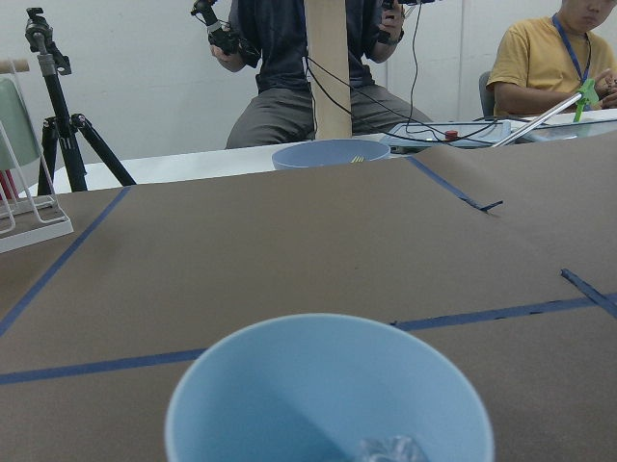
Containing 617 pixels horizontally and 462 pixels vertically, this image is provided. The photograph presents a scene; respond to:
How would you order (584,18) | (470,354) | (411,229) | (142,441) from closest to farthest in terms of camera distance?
(142,441) < (470,354) < (411,229) < (584,18)

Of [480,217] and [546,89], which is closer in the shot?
[480,217]

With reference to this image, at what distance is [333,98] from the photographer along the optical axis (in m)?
1.181

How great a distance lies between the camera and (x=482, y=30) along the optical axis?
2422 millimetres

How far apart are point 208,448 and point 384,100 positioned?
57.46 inches

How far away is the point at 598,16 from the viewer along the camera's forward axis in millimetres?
1606

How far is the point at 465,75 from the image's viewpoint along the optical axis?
250.3 cm

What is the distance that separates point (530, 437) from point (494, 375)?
0.040m

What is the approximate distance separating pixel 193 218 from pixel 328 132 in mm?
784

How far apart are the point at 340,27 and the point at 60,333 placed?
1036 mm

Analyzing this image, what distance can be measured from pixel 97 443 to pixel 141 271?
0.184 metres

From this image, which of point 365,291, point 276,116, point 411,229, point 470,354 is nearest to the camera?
point 470,354

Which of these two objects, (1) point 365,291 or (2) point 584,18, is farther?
(2) point 584,18

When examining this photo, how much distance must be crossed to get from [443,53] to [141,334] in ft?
8.348

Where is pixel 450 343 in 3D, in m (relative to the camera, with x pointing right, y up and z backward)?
(0.082, -0.064, -0.260)

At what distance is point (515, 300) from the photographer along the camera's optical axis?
0.969 feet

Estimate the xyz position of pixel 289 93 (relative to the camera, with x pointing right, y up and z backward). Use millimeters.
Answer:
(-63, 457, -1464)

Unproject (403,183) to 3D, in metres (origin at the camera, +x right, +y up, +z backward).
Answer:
(0.114, 0.061, -0.542)

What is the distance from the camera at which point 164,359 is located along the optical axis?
0.881 feet

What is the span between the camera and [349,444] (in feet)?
0.631

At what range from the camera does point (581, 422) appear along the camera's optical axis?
20.2cm

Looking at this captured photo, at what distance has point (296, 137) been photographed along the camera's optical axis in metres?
1.464

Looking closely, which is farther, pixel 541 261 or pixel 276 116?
pixel 276 116
